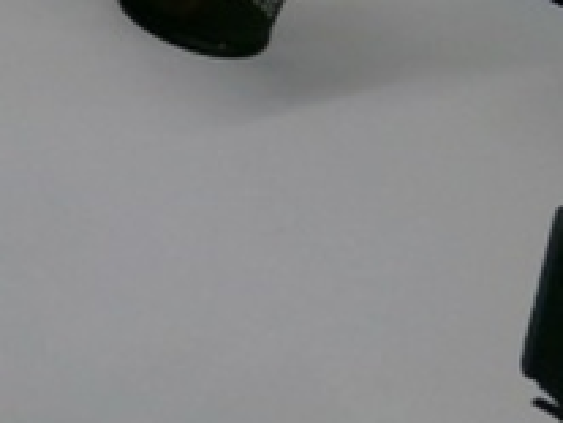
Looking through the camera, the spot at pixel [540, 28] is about 60 centimeters away.
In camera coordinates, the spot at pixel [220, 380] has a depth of 21 centimeters.
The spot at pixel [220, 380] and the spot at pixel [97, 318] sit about 4 centimeters from each other.
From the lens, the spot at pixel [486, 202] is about 36 centimeters away.
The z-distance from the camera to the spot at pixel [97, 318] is 21 centimeters.
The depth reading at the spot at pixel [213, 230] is 26 centimeters.
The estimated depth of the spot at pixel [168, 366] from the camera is 21 centimeters.
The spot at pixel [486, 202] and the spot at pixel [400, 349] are 12 centimeters apart.
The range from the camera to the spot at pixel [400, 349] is 26 centimeters.
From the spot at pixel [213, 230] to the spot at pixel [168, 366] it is 7 centimeters.
